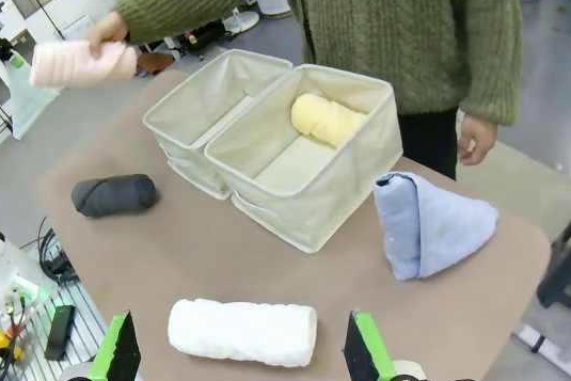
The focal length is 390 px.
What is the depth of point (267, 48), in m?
2.859
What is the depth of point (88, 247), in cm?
82.9
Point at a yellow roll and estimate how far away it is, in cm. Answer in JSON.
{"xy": [321, 117], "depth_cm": 68.2}
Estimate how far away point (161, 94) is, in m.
1.117
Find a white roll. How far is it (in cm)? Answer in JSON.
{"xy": [273, 335], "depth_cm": 47.4}
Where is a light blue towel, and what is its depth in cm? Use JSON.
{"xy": [435, 226], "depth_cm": 44.7}
